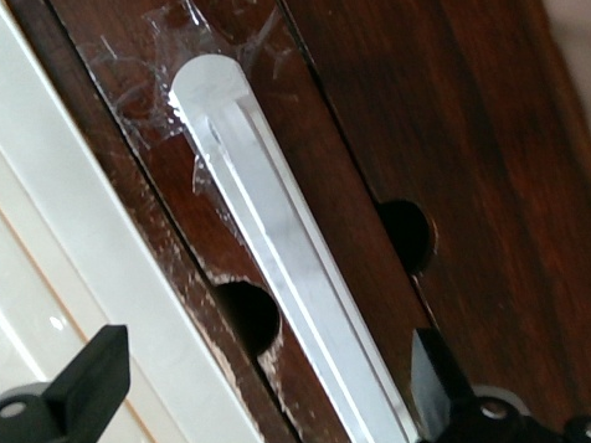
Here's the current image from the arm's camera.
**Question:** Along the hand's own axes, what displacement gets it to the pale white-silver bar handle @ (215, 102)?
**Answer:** 2.2 centimeters left, 6.8 centimeters up, 3.7 centimeters forward

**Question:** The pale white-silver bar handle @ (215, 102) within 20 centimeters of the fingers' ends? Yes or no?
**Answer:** Yes

